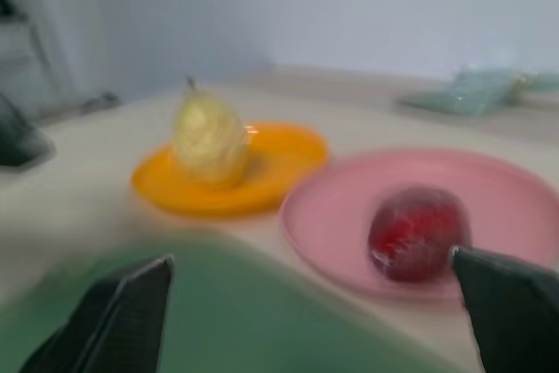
**How broad is the pale yellow pear @ 211,137 in inches? Leave out the unit.**
3

**At what distance from the camera does the pale yellow pear @ 211,137 appear in inches? Leave out the unit.**
14

